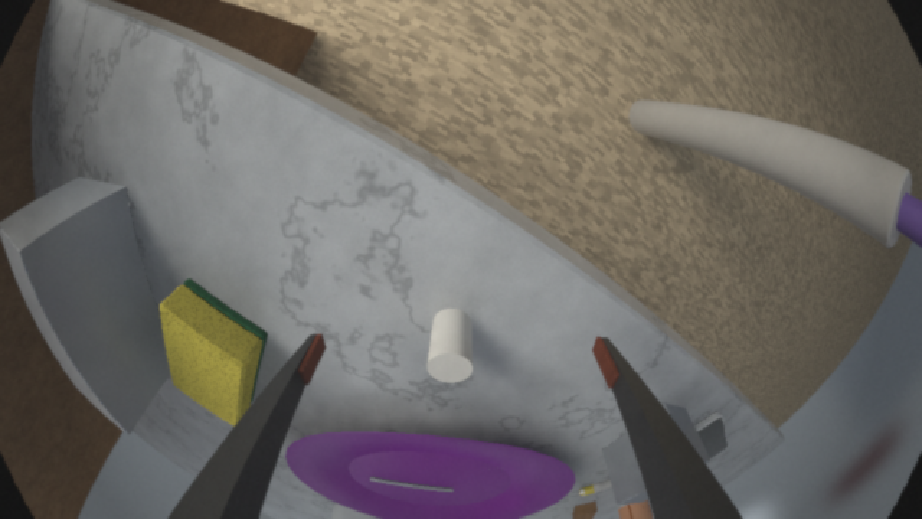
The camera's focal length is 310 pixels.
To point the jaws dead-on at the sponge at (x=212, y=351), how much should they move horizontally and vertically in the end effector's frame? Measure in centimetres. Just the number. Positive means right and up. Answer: (-12.4, -2.1)
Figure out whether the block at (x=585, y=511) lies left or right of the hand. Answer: right
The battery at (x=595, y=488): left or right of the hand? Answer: right
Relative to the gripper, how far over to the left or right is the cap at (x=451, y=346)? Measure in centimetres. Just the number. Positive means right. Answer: -0.3
